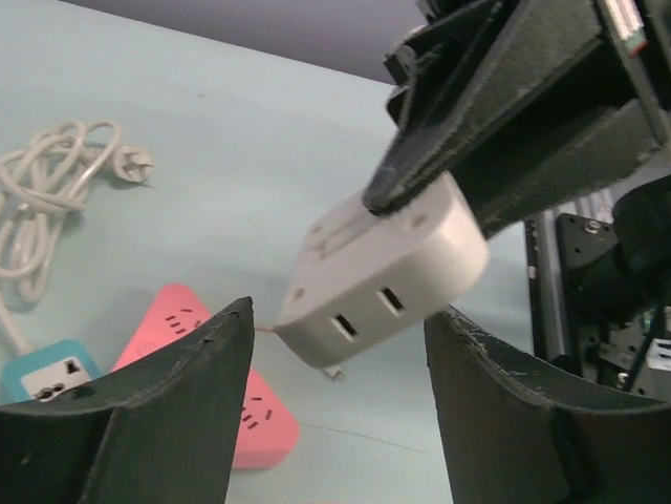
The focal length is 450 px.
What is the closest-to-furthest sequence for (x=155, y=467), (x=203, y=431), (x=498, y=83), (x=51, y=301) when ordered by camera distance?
(x=155, y=467)
(x=203, y=431)
(x=498, y=83)
(x=51, y=301)

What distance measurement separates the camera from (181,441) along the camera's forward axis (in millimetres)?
82

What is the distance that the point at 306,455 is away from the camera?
328 millimetres

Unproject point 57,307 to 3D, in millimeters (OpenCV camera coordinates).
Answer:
(-219, 43, 356)

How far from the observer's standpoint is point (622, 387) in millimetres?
383

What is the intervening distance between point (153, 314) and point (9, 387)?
0.092m

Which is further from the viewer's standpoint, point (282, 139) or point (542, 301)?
point (282, 139)

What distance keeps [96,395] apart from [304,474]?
0.285m

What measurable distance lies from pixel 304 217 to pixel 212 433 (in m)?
0.352

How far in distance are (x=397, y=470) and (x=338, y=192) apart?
0.264m

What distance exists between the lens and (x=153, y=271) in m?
0.387

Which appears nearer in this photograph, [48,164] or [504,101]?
[504,101]

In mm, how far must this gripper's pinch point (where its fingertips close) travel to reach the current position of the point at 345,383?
229

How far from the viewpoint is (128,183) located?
1.412ft

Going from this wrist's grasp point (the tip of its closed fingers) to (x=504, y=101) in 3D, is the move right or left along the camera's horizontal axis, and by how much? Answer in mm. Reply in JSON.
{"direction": "right", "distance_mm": 43}

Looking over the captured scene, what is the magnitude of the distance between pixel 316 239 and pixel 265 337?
24.9 cm

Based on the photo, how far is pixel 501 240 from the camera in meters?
0.470

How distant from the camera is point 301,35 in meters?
0.588

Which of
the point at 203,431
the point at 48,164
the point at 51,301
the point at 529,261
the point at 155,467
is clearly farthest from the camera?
the point at 529,261

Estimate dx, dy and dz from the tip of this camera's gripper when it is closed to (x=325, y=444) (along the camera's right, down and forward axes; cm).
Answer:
(-0.8, 12.4, 18.5)

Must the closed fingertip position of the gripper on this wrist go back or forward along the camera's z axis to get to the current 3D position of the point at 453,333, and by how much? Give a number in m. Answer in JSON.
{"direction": "back", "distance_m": 0.041}

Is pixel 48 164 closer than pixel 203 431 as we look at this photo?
No

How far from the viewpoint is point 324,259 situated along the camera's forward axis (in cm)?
12.4

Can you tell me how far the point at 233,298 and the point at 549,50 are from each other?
31.8 centimetres

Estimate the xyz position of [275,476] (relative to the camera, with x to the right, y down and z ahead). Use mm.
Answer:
(-43, 158, 318)

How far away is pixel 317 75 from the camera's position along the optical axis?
1.847 feet

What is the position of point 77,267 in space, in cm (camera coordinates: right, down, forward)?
(-21.5, 1.3, 37.7)
